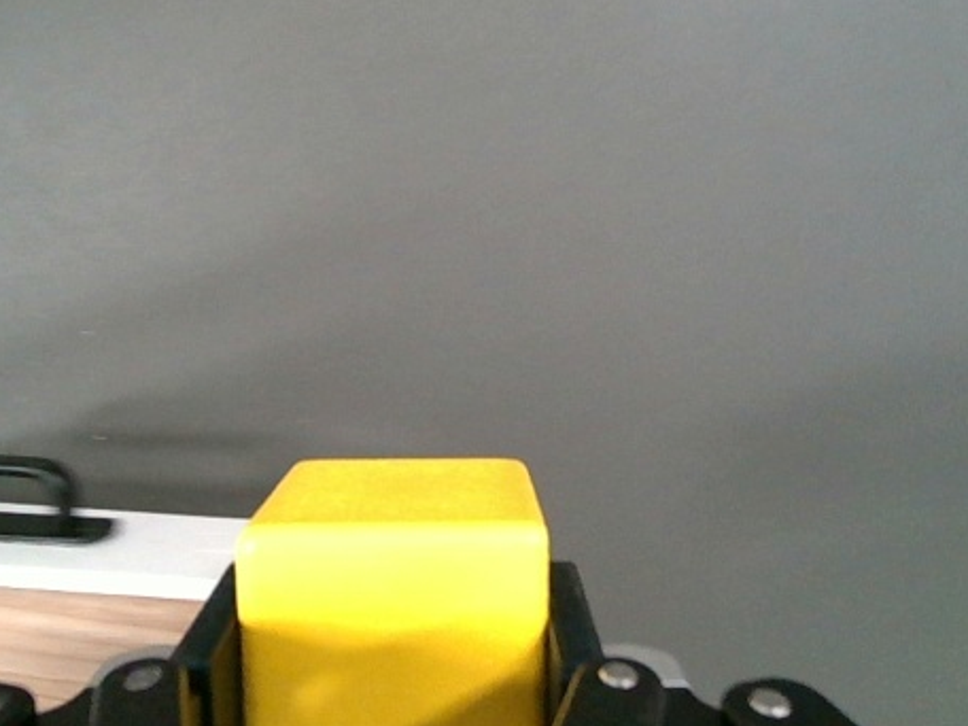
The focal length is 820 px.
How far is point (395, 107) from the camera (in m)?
0.498
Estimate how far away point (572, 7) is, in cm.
49.0
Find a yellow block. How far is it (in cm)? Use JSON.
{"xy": [393, 608], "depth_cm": 12.9}
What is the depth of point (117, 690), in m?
0.112
